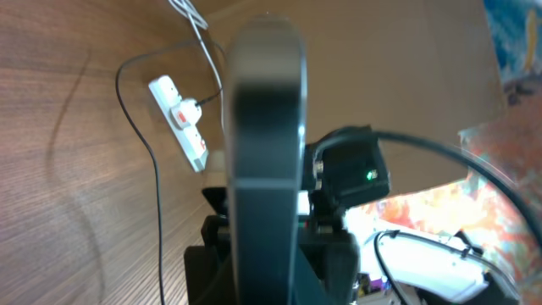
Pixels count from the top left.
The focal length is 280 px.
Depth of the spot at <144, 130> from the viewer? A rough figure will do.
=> 47 cm
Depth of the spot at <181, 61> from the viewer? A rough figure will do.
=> 67 cm
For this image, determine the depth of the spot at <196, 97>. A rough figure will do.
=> 69 cm
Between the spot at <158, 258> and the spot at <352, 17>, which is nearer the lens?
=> the spot at <158, 258>
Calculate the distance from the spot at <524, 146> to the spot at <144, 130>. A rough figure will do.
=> 266 cm
